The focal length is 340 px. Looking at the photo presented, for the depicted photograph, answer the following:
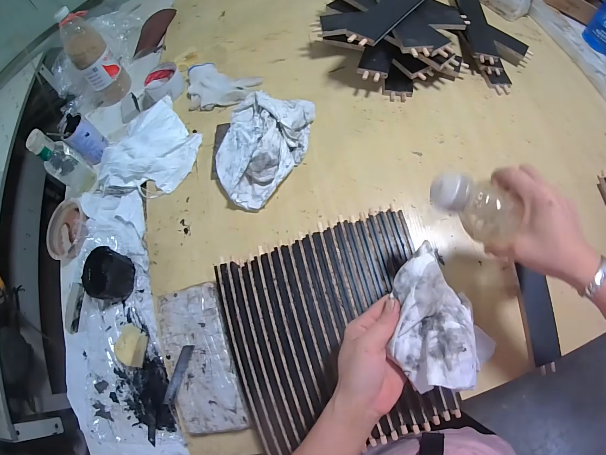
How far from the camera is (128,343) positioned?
18.58 inches

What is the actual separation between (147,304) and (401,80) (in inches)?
23.79

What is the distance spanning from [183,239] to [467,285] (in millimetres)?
466

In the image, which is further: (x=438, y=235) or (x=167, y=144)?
(x=167, y=144)

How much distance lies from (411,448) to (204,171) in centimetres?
55.2

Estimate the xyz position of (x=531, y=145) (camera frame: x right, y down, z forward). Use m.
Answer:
(0.428, -0.171, 0.522)

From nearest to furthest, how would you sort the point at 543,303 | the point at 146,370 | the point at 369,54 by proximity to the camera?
the point at 543,303 < the point at 146,370 < the point at 369,54

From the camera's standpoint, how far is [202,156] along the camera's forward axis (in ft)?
1.96

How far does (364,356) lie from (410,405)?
0.15 metres

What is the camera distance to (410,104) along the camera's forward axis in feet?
1.87

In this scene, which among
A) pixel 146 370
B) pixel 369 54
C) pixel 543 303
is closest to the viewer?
pixel 543 303

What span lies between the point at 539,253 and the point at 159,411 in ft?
1.94

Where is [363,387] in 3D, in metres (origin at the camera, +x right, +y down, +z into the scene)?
(0.051, 0.148, 0.282)

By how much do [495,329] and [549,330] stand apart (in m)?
0.10

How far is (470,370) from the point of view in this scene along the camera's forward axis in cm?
27.9

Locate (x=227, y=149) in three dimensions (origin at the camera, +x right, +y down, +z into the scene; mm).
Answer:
(-130, -129, 541)

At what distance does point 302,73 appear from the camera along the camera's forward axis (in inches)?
24.04

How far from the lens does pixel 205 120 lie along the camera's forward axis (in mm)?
623

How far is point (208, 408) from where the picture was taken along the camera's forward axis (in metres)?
0.39

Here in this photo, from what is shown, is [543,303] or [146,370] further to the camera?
[146,370]

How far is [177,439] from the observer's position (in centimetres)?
44.7

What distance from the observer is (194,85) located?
0.63 metres
